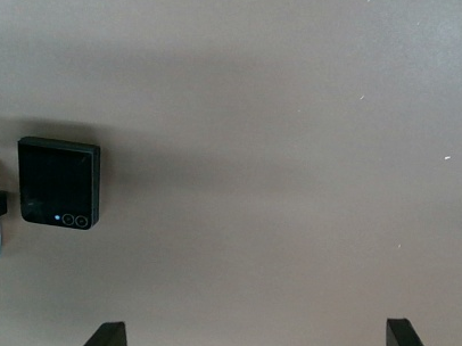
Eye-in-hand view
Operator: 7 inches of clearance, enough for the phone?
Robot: yes
